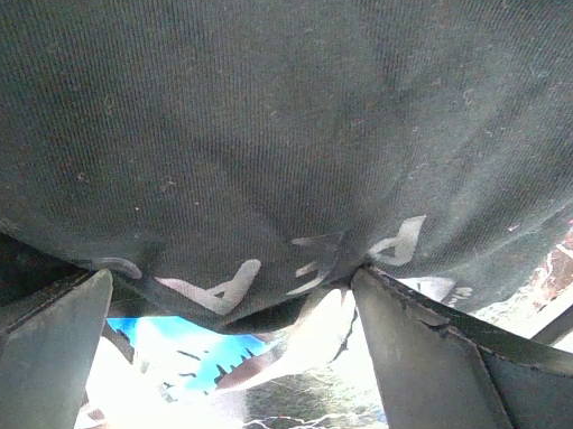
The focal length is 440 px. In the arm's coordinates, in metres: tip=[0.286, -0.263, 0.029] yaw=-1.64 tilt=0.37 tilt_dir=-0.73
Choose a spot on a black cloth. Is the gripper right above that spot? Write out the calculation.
Black cloth: at (284, 117)
Where the gripper would land: (229, 278)
Gap right in the picture ≈ 0.013 m
Gap up in the picture ≈ 0.058 m
Picture right, in the arm's axes = (cos(yaw), sin(yaw)) = (cos(-1.64), sin(-1.64)) = (-0.069, -0.998)
Picture up, in the arm's axes = (-sin(yaw), cos(yaw)) = (0.998, -0.069)
Move = gap right × picture right + gap up × picture up = 0.013 × (-0.069, -0.998) + 0.058 × (0.998, -0.069) = (0.057, -0.017) m
Target = tip + move = (0.286, -0.263) + (0.057, -0.017) = (0.343, -0.280) m
Length of the move = √(0.057² + (-0.017)²) = 0.059 m
Lined up (within 0.02 m)? 0.059 ≥ 0.02, so no
